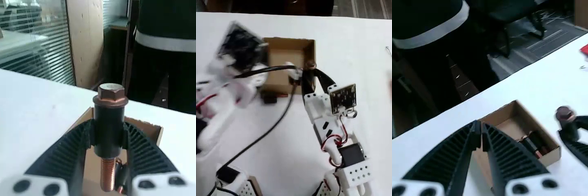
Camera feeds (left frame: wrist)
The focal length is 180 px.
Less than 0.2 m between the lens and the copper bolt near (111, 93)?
yep
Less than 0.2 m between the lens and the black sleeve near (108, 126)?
yep
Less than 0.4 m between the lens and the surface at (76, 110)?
nope
